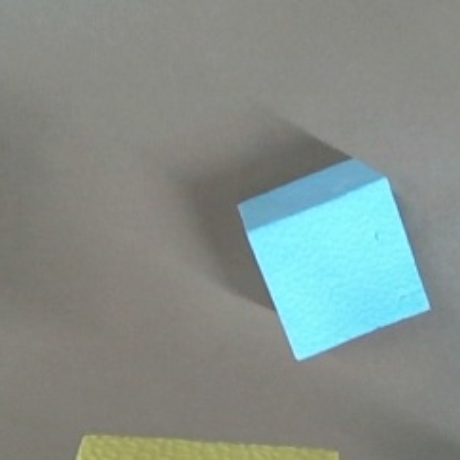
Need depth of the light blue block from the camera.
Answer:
291 mm.
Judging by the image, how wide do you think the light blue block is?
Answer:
59 mm.
